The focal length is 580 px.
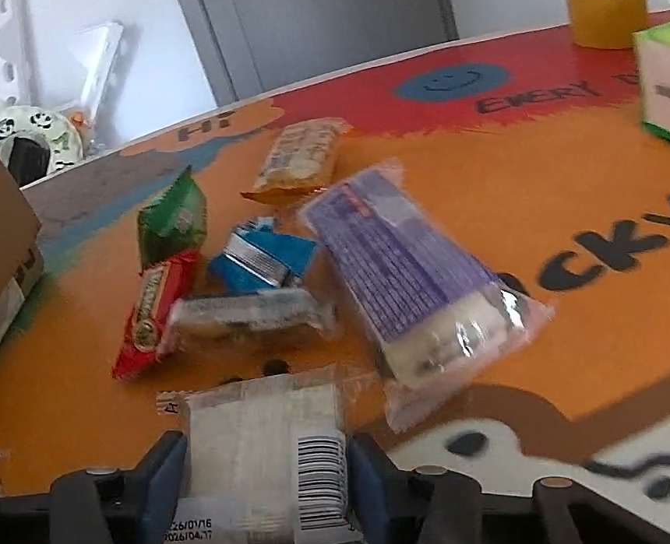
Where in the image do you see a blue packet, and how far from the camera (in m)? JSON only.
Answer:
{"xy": [260, 261], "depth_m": 0.235}

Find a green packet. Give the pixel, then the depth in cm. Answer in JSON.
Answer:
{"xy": [171, 218], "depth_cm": 26.5}

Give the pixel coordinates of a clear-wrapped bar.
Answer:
[248, 318]

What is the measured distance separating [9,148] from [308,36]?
3.386 ft

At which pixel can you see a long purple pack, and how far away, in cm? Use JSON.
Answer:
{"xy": [411, 275], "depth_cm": 19.4}

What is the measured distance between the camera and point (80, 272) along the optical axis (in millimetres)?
329

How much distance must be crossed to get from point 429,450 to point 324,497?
0.206ft

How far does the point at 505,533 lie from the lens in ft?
0.290

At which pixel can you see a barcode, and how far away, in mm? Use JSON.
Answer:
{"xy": [322, 489], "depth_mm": 116}

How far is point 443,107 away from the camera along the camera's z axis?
39.9cm

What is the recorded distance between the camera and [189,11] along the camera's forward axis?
1711 mm

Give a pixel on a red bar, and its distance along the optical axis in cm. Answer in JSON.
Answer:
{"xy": [150, 322], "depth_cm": 22.7}

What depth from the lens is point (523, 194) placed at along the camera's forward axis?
277 mm

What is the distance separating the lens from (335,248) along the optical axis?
9.00 inches

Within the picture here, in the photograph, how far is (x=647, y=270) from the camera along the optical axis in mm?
209

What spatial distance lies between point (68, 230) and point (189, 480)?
32.6 centimetres

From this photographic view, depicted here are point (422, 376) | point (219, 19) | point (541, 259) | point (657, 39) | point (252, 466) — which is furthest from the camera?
point (219, 19)

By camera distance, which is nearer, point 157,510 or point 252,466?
point 157,510

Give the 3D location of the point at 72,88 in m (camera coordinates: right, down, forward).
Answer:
(-0.860, -0.632, 1.741)

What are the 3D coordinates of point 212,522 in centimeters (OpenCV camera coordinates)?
(-2.5, 5.3, 11.3)

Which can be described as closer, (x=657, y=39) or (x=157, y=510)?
(x=157, y=510)

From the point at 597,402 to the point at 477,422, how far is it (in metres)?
0.039

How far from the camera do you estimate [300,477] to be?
0.392 feet
